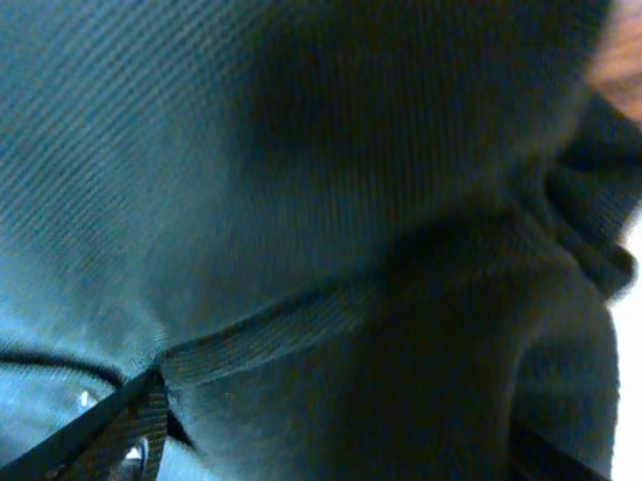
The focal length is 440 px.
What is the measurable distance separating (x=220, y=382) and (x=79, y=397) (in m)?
0.060

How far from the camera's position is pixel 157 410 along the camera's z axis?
0.089 m

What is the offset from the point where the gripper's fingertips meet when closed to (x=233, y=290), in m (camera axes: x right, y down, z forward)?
(-0.016, -0.022, 0.014)

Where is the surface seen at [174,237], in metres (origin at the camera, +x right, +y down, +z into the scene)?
(-0.037, -0.001, 0.108)

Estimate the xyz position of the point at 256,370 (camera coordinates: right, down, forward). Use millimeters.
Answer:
(-17, 34, 111)

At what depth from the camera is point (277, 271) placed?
0.342 feet

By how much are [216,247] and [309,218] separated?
2.6cm

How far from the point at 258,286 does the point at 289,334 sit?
0.014m

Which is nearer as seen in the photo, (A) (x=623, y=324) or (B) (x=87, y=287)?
(A) (x=623, y=324)

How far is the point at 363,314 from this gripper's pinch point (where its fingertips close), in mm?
24

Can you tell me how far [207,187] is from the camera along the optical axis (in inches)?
3.99

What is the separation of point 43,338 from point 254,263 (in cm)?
8.1

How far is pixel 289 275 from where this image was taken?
0.104 m

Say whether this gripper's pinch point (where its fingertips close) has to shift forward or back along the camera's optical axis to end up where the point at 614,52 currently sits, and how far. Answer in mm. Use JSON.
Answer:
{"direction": "back", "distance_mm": 22}

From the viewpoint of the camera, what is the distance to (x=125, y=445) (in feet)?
0.240

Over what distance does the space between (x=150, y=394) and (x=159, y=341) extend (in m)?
0.038

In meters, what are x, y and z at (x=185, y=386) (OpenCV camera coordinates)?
(-0.038, 0.041, 0.120)

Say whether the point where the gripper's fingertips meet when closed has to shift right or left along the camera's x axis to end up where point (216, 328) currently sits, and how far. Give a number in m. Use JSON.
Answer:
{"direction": "left", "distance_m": 0.022}

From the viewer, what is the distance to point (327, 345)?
0.103 metres

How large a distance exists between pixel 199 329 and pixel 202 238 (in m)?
0.026

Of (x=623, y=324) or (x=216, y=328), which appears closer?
(x=623, y=324)

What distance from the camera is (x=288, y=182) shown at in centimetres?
9.7

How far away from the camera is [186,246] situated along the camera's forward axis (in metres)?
0.109

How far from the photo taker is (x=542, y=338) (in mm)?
83
